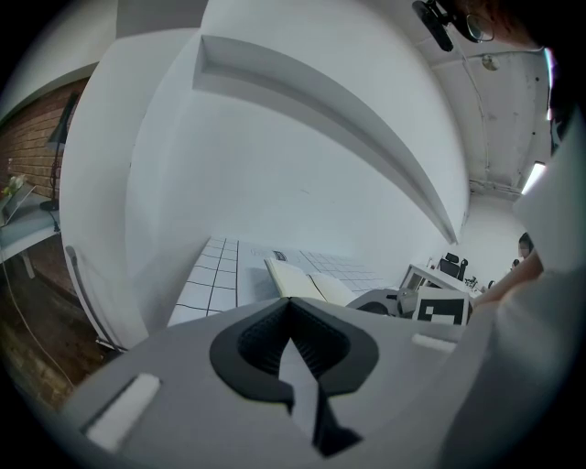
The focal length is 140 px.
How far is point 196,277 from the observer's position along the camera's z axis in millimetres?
267

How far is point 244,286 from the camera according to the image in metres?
0.304

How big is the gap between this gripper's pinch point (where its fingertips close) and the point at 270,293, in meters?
0.225

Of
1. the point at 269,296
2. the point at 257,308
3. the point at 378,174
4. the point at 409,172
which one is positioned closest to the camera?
the point at 257,308

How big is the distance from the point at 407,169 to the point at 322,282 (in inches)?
40.69

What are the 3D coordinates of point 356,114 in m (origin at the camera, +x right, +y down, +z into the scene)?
(0.308, -0.552, 0.496)

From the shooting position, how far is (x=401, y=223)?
962mm

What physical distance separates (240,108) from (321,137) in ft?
1.197

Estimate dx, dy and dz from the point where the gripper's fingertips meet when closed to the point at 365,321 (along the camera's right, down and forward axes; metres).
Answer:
(0.032, -0.006, -0.049)

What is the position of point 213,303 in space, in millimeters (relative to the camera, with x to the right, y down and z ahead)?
(-143, 133, 221)

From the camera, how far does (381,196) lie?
0.784 metres

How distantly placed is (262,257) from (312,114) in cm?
64.4

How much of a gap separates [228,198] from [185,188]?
0.559 ft

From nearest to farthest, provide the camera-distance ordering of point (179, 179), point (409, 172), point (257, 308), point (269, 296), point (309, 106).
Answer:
point (257, 308) → point (269, 296) → point (179, 179) → point (309, 106) → point (409, 172)

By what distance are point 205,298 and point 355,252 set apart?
84.4 centimetres

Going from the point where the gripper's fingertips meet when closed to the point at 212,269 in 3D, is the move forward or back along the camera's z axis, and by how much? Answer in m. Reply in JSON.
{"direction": "forward", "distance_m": 0.207}

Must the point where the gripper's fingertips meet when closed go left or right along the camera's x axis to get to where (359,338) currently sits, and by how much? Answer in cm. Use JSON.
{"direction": "right", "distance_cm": 2.3}

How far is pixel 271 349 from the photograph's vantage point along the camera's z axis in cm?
7.2

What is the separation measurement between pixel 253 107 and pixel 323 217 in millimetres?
573

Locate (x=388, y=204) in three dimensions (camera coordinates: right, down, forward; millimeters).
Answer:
(679, -193, 834)

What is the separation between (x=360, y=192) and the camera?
0.712 m

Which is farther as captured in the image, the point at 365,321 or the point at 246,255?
the point at 246,255

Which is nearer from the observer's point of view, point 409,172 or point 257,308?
point 257,308

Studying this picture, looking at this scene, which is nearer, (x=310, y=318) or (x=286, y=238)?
(x=310, y=318)

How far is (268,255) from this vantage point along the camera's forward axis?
1.701 feet

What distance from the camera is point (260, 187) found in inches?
20.79

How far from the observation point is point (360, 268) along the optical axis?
0.665m
